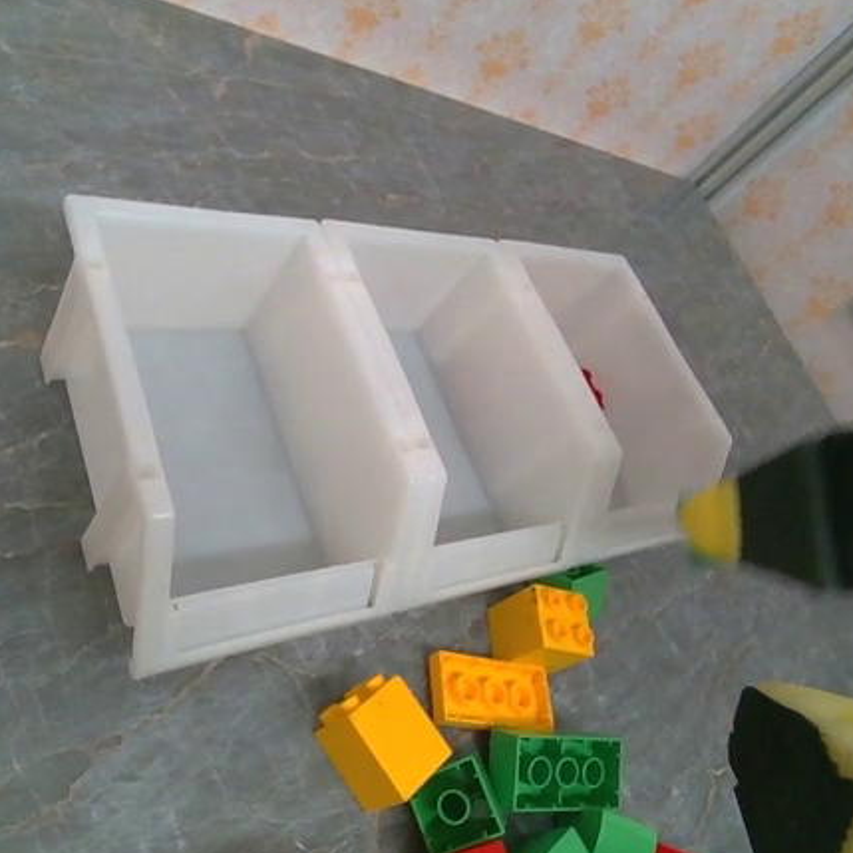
Q: To shift a digital zoom from framing the green brick at [456, 808] to framing the green lego at [589, 579], which horizontal direction must the view pan in the image, right or left?
A: Right.
Q: Which gripper side, right or left, should face the small orange-yellow rectangular plastic brick at [478, 692] for a sideways push, as the camera sees it?
A: Right.
Q: With the picture turned half a revolution, where would the gripper lie relative to the small orange-yellow rectangular plastic brick at [478, 692], left or right?
A: Right.
Q: Judged from the camera's view, is the sentence 'the green brick at [456, 808] is not on the gripper's left' true or false?
A: True.
Q: If only the right half of the picture were blacked out, would the green lego at [589, 579] be mostly blacked out too?
A: Yes.
